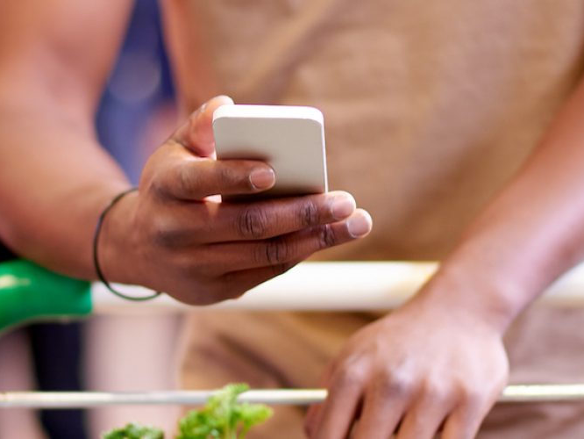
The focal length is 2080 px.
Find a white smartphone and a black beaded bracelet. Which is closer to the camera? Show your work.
White smartphone: at (275, 145), depth: about 100.8 cm
Black beaded bracelet: at (96, 249), depth: about 122.6 cm
Comparison: 100.8 < 122.6
Closer to the camera: white smartphone
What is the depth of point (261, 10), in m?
1.389
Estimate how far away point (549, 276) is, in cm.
125.4
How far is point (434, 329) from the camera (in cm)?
119.6
